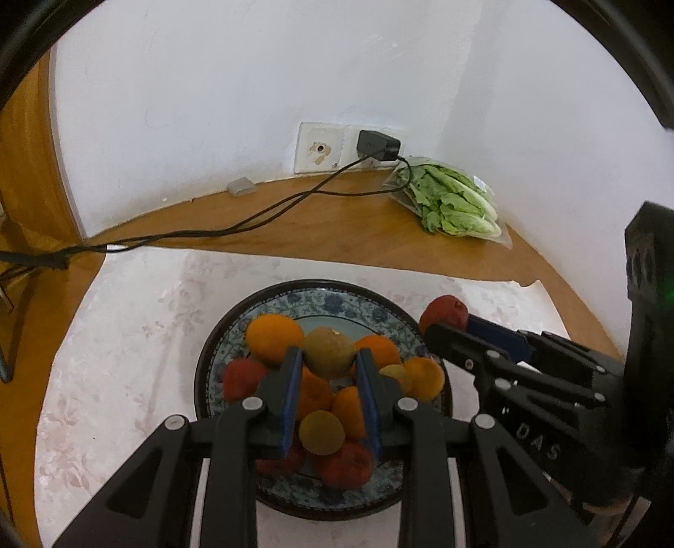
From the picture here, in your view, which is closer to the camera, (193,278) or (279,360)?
(279,360)

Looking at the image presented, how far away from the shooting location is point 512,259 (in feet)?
1.234

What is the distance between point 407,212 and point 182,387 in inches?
14.80

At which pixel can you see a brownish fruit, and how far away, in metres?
[328, 352], 0.117 metres

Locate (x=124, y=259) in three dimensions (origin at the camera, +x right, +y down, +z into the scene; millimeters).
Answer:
(-209, -30, 207)

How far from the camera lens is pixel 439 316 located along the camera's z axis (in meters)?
0.144

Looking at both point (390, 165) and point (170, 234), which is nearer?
point (170, 234)

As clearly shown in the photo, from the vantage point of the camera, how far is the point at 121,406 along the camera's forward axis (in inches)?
4.82

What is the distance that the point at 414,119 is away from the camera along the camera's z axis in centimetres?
44.4

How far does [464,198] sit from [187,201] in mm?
421

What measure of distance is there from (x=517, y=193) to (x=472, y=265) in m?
0.316

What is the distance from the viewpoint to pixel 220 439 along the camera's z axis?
0.060 meters

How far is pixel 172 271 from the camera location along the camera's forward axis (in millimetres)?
211

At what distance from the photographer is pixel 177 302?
191 millimetres

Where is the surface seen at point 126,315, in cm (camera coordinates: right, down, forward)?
(-16.9, 2.2, 17.0)

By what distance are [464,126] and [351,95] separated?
335 millimetres

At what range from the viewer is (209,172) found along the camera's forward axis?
29.8cm

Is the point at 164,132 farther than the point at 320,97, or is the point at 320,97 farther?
the point at 320,97
